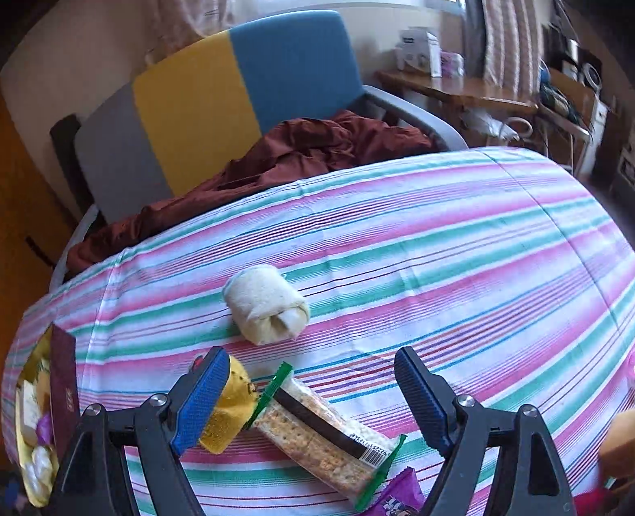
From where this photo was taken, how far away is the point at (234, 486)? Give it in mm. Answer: I'd say 125 mm.
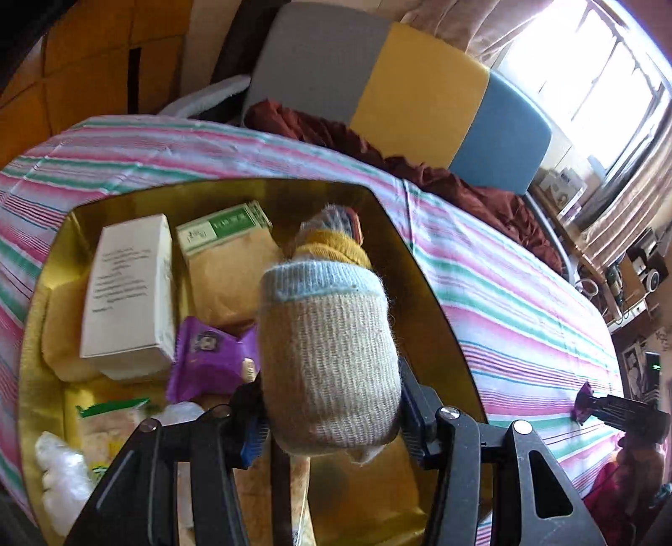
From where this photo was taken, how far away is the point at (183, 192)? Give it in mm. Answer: I'd say 168 mm.
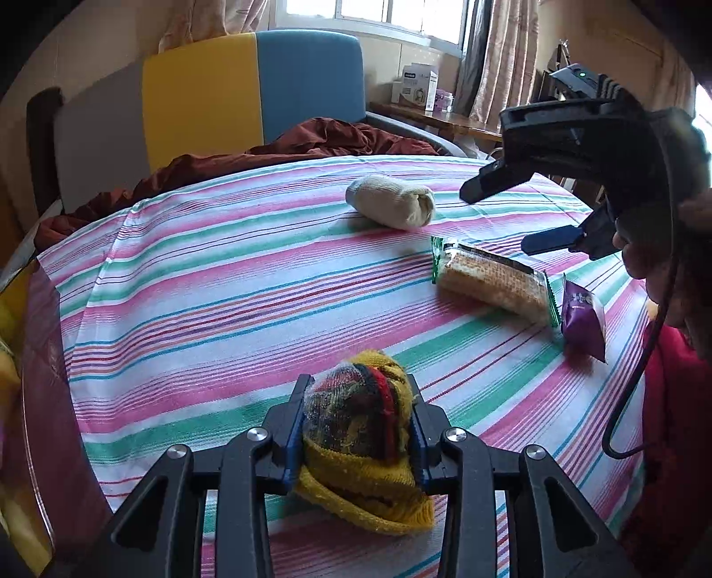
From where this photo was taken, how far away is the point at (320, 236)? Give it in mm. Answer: I'd say 225 mm.
